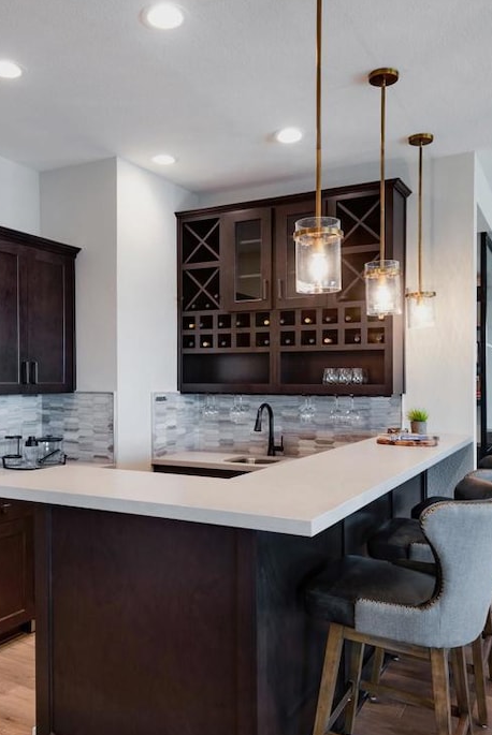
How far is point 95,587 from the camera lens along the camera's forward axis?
2162 mm

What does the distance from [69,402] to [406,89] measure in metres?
2.85

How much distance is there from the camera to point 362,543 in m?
3.02

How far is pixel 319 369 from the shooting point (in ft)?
16.0

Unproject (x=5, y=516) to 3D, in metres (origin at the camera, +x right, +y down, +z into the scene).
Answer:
(-1.30, 0.81, 3.39)

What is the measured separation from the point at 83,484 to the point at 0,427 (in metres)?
2.24

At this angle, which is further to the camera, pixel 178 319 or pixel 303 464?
pixel 178 319

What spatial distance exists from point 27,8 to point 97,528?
205 cm

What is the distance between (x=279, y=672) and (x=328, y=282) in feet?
4.48

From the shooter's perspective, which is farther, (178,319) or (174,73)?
(178,319)

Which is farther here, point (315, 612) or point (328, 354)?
point (328, 354)

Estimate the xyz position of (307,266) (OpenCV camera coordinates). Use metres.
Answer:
(0.23, -0.38, 2.42)

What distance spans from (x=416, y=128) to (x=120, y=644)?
10.8 feet

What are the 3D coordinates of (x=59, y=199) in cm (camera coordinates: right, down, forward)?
(-132, -120, 448)

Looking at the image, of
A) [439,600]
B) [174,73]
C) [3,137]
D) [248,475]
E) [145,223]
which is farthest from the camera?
[145,223]

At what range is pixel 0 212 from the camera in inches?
166

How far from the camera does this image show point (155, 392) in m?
4.68

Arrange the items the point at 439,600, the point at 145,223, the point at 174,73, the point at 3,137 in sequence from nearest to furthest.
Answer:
the point at 439,600 → the point at 174,73 → the point at 3,137 → the point at 145,223

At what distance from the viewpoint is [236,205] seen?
15.5ft

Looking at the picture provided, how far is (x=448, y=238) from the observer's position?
14.5ft

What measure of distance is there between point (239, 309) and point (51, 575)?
2.82m

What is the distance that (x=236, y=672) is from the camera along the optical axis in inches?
74.8

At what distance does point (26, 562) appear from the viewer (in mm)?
3505
